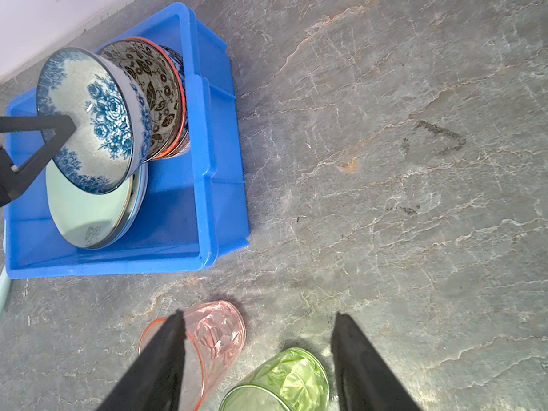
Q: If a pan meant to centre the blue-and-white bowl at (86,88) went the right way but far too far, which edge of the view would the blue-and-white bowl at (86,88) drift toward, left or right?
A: right
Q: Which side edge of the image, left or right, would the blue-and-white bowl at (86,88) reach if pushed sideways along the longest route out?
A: right
